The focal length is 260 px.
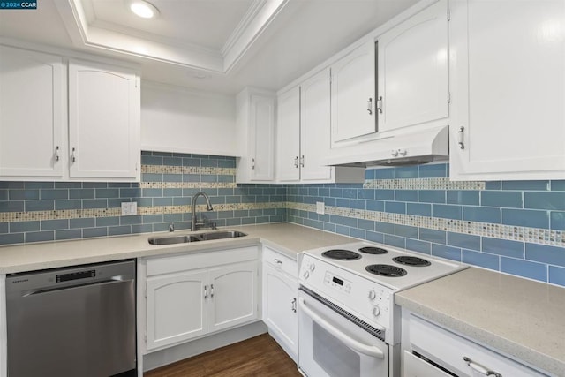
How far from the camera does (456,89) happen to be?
1150 mm

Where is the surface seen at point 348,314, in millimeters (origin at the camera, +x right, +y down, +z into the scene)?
(325, 623, 1272)

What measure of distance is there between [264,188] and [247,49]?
58.9 inches

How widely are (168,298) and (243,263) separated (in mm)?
604

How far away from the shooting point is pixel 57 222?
1978mm

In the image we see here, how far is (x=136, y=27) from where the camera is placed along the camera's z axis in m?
1.76

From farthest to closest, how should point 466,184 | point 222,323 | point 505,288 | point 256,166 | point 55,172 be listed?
1. point 256,166
2. point 222,323
3. point 55,172
4. point 466,184
5. point 505,288

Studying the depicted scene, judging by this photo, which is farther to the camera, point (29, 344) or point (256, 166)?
point (256, 166)

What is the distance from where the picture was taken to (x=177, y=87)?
95.3 inches

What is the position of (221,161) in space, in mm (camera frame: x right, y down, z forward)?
(-632, -282, 2656)

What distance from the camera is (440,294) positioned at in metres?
1.05

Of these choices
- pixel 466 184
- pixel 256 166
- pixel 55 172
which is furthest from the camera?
pixel 256 166

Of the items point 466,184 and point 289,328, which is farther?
point 289,328

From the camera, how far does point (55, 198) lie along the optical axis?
6.46ft

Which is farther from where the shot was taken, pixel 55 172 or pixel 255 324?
pixel 255 324

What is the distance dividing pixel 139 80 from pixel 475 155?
2.23 metres

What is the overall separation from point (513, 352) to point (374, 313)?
48 centimetres

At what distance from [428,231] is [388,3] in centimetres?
130

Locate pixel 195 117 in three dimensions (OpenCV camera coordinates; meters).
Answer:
(-0.86, -0.69, 2.54)

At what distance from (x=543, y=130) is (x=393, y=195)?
0.96 meters

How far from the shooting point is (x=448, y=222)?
59.2 inches

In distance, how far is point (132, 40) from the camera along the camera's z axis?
1.81 metres

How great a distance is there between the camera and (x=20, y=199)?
187 cm
